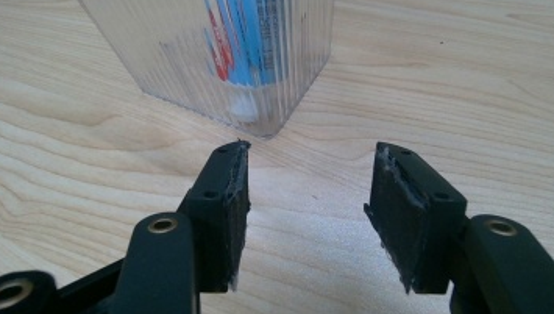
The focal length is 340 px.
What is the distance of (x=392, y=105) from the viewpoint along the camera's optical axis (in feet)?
0.608

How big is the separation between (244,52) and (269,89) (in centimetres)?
2.6

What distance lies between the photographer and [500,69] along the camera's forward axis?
0.190 metres

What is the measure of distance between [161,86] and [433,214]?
168mm

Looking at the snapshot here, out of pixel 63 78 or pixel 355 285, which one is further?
pixel 63 78

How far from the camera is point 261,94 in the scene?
154 mm

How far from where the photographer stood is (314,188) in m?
0.164

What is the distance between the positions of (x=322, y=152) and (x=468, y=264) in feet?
0.363

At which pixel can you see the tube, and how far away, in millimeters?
(245, 41), 129 millimeters

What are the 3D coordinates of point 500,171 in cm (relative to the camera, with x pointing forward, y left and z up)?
(15.6, -10.5, -0.7)

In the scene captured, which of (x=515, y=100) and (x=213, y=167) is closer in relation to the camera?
(x=213, y=167)

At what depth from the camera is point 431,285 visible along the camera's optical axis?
7.8cm

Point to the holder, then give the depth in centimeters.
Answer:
[211, 41], 13.7 centimeters

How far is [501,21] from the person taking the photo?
213 millimetres

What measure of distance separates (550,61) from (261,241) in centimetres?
19.1

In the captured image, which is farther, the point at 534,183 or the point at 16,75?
the point at 16,75

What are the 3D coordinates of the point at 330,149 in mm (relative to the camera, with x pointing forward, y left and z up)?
(175, -27, 4)

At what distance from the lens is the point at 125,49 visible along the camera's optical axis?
18.0 centimetres

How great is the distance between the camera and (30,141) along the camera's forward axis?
205 mm
